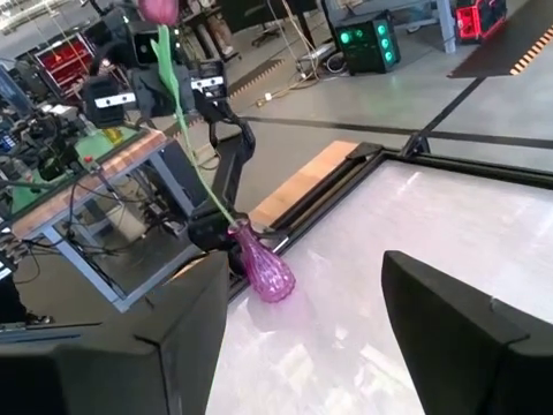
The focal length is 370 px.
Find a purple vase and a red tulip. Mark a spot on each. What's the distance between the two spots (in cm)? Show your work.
Purple vase: at (270, 276), depth ≈ 59.4 cm
Red tulip: at (163, 17), depth ≈ 48.2 cm
Offset across the image ≈ 38.3 cm
Depth offset = 59.4 − 48.2 = 11.2 cm
Straight-line distance = √(offset across the image² + depth offset²) = √(38.3² + 11.2²) = 39.9 cm
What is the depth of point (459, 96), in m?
2.50
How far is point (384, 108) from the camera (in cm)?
284.7
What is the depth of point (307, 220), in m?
0.72
